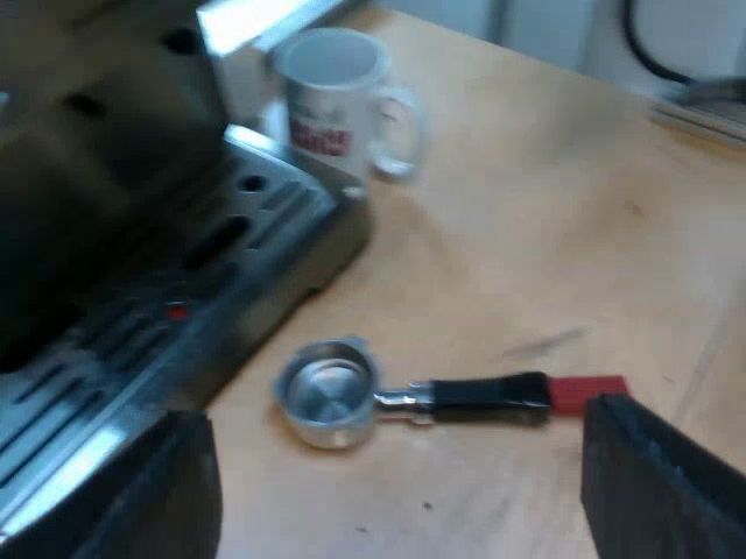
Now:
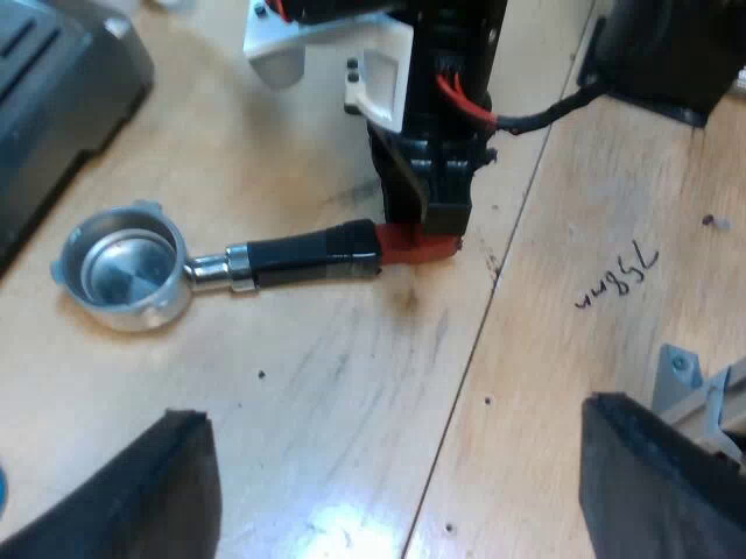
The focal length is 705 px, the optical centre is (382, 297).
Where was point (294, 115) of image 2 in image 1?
[485, 275]
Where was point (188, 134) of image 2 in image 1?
[392, 283]
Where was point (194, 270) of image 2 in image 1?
[381, 399]
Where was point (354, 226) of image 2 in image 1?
[528, 376]
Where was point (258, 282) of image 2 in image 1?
[435, 417]
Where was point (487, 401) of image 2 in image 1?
out of view
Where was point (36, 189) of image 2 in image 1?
[269, 316]
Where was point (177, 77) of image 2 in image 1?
[390, 235]
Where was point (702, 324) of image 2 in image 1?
out of view
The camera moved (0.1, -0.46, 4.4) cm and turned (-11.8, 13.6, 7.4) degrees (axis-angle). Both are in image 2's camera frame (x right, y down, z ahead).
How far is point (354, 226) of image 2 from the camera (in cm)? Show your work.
In image 1: (528, 376)
Lens distortion: small
With the camera's turn undone = (528, 376) rotated by (11.8, -13.6, -7.4) degrees = (358, 222)
Disparity in x = 358 − 354 = 4 px, too small to triangulate
Estimated depth ≈ 39.2 cm
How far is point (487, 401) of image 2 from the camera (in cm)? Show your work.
In image 1: out of view, so can't triangulate
Estimated depth ≈ 37.7 cm
